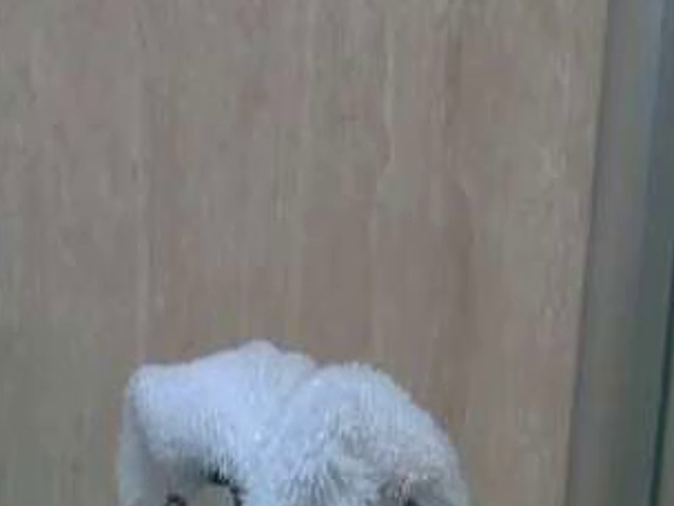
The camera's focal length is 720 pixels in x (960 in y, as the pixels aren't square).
1. What's the range from the camera to the towel at (287, 447)? Use cm. Just the number.
16.5
2. From the camera, how far is pixel (253, 158)? Use cm. Just the number.
40.1
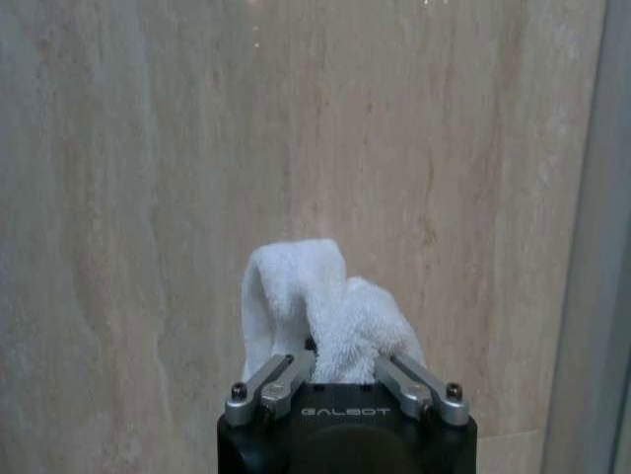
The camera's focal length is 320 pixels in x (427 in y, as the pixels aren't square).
3. What's the range from the camera to the towel at (321, 312)? Use cm. Just the number.
17.7
4. From the camera, how far is pixel (65, 90)? Use cm. Just the number.
22.4
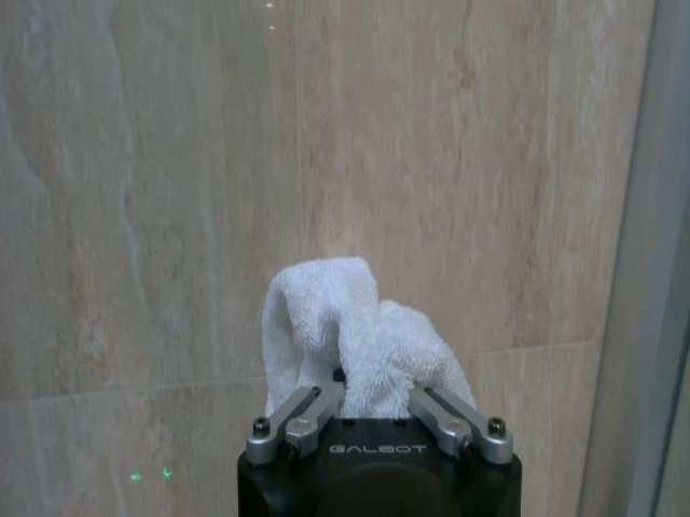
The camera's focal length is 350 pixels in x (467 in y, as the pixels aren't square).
5. What's the range from the camera to pixel (528, 120)? Use cm. Just the number.
24.7
6. From the camera, how far is pixel (496, 476)? Use cm. Just the number.
12.0
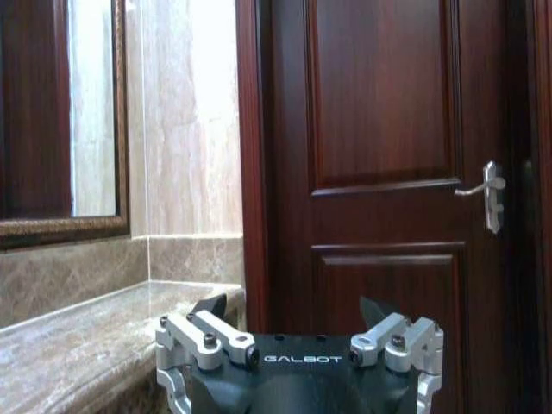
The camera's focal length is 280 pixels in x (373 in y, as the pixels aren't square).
7. What's the range from the camera to the door at (389, 172)? Use cm. Just the number.
88.8
8. From the camera, how far is pixel (493, 95)? Use cm. Just the number.
79.3
